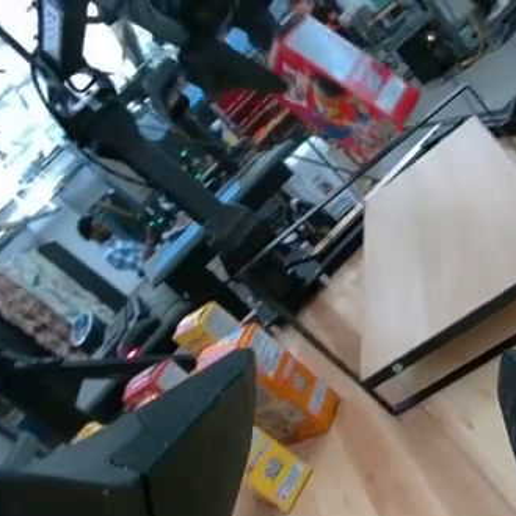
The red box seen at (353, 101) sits 42.7 centimetres from the camera.
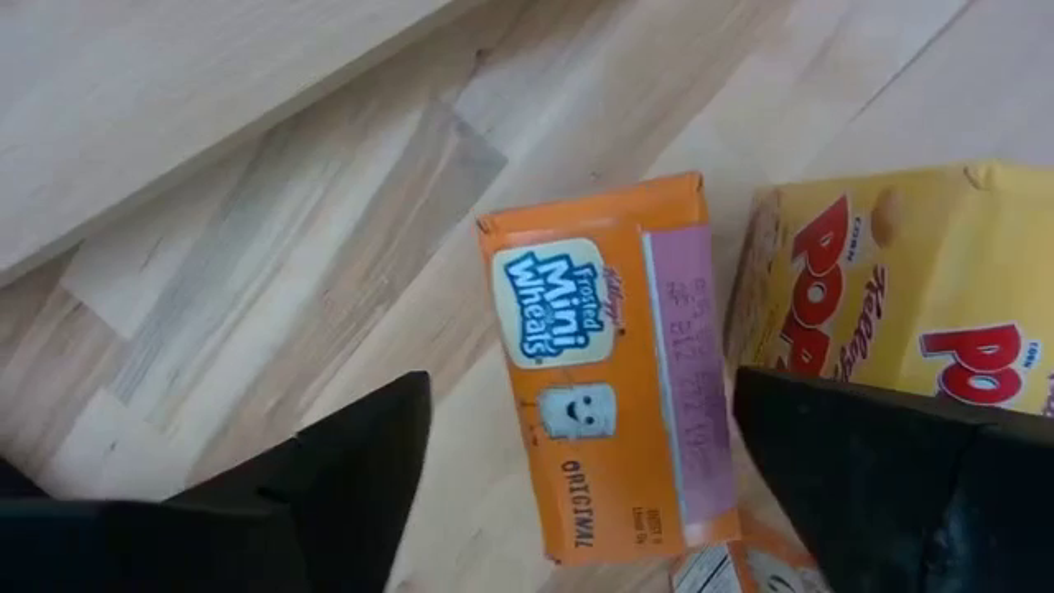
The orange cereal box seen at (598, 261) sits 9.5 centimetres from the camera.
